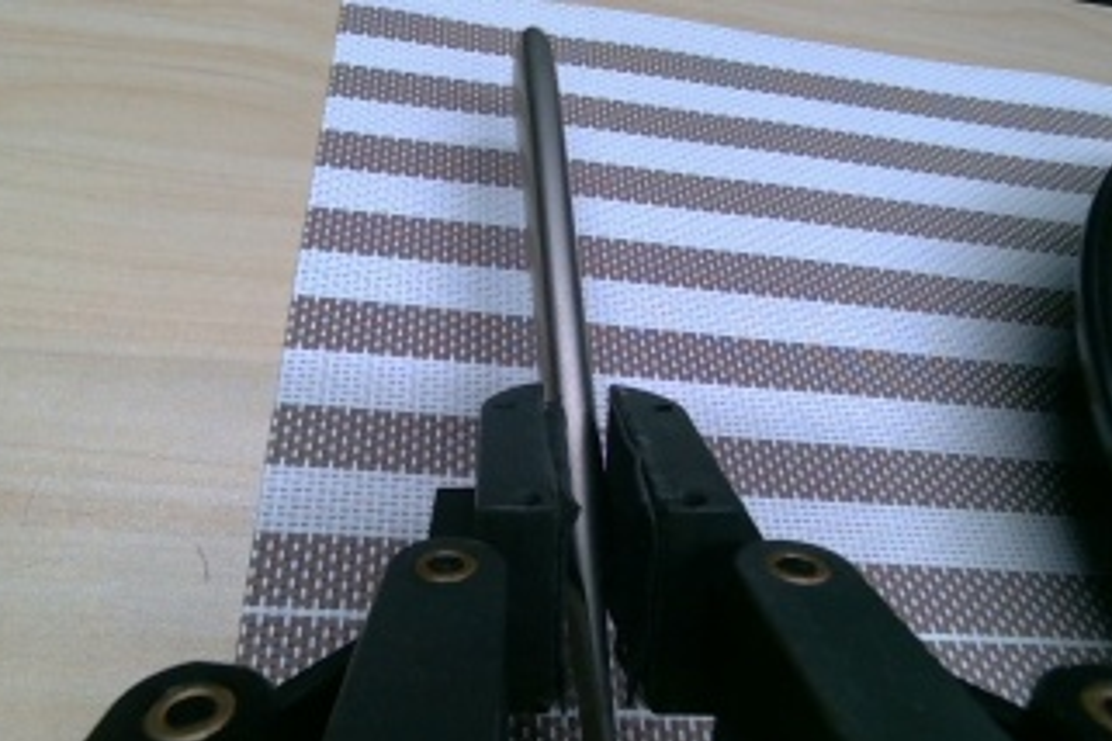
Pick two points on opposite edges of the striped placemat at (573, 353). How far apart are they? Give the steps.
Actual span ≈ 15.5 cm
Opposite edges: (290, 330), (1074, 395)
Span in pixels = √((1074 − 290)² + (395 − 330)²) = 787 px
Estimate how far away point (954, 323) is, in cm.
15.7
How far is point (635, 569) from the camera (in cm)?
8.4
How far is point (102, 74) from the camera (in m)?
0.158
